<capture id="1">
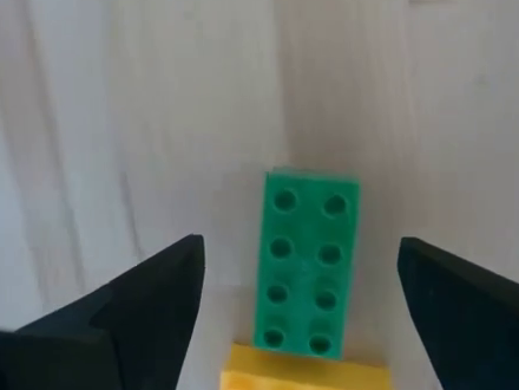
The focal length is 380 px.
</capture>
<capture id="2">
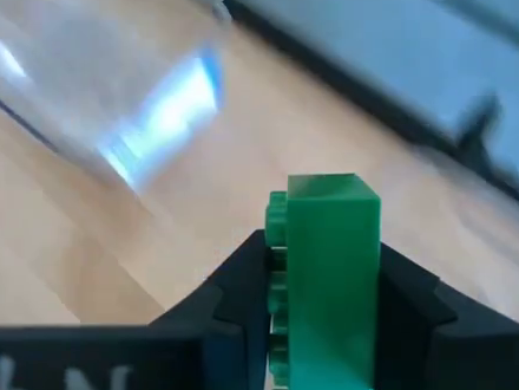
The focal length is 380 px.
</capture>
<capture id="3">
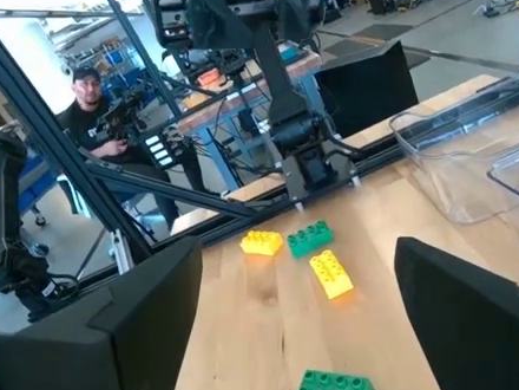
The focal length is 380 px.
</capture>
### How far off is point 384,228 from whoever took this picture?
It's 511 mm away.

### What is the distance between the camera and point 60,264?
Roughly 3243 mm from the viewpoint.

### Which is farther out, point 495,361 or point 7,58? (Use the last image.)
Farther: point 7,58

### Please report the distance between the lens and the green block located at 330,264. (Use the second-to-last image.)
It's 75 mm away.

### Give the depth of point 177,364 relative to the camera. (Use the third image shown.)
The camera is 92 mm from point 177,364.

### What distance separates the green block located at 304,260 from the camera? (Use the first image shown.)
That's 127 mm.

